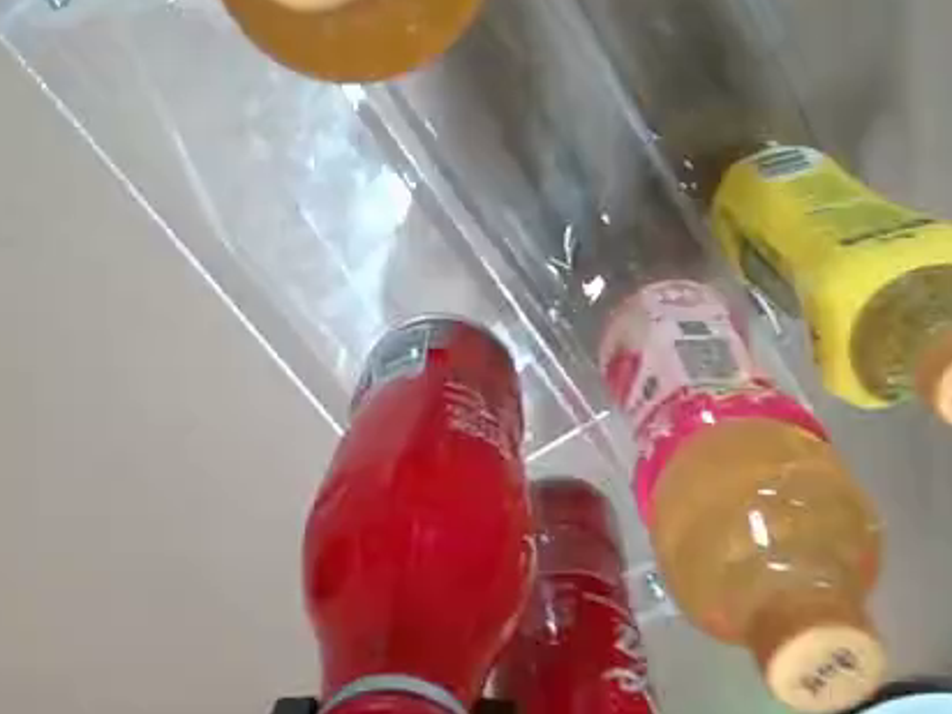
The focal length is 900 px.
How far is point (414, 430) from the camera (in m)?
0.206
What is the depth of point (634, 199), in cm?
45.7
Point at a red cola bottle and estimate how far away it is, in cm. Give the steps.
Pixel: (421, 516)
Endpoints: (307, 607), (517, 610)
Apparent size = sqrt((517 - 307)**2 + (610 - 607)**2) = 210 px
Real size ~ 4.2 cm
Distance = focal length * real size / apparent size = 900 * 4.2 / 210 = 18.0 cm
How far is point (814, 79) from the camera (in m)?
0.426
